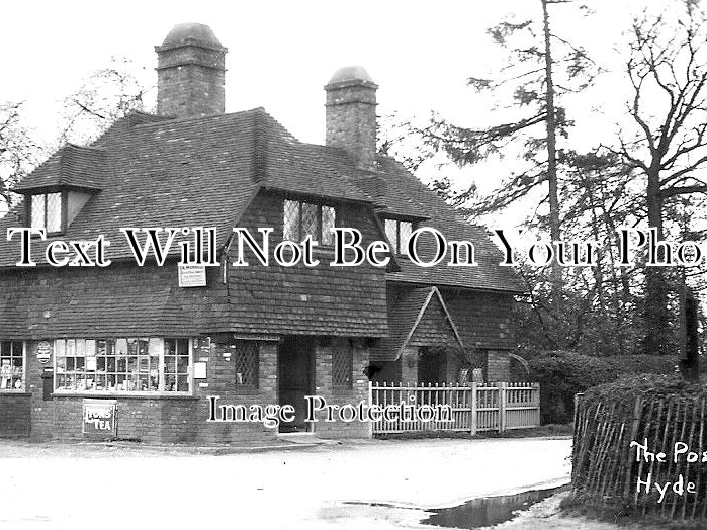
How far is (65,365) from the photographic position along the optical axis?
3335cm

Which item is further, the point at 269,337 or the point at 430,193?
the point at 430,193

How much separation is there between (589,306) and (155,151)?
52.2 ft

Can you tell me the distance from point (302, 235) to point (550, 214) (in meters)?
13.4

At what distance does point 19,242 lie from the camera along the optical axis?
117 feet

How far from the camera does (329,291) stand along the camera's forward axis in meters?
33.1

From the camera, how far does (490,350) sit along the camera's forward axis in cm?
4200

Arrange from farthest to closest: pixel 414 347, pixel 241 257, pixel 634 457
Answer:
pixel 414 347 → pixel 241 257 → pixel 634 457

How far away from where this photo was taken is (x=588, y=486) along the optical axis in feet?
53.5

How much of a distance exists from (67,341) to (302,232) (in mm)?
6346

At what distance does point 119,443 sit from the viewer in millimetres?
30960

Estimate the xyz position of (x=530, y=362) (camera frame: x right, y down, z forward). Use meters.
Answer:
(5.24, 2.89, 40.65)

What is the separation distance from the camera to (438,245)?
133 feet

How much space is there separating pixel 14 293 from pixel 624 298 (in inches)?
738

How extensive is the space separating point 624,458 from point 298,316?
17.2 m

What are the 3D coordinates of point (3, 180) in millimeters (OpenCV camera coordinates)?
(-11883, -2867, 46202)

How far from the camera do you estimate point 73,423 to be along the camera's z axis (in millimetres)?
32772

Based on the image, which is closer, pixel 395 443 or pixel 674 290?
pixel 395 443

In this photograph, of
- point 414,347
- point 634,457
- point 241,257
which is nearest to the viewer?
point 634,457

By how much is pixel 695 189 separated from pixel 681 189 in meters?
0.49

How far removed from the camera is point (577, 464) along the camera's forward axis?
1691cm

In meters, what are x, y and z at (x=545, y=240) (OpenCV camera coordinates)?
(6.05, -0.78, 43.20)
